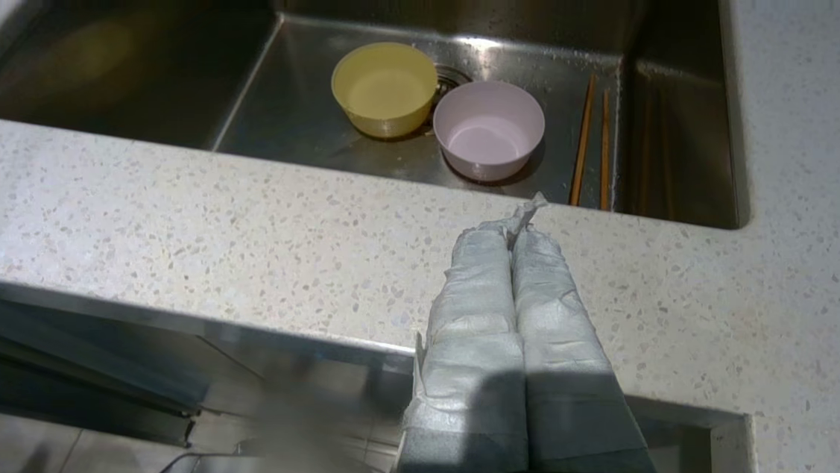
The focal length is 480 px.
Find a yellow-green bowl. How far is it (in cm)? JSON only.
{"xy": [384, 88], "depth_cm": 56.8}
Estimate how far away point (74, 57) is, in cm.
39.5
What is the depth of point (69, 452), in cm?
101.2
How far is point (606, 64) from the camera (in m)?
0.603
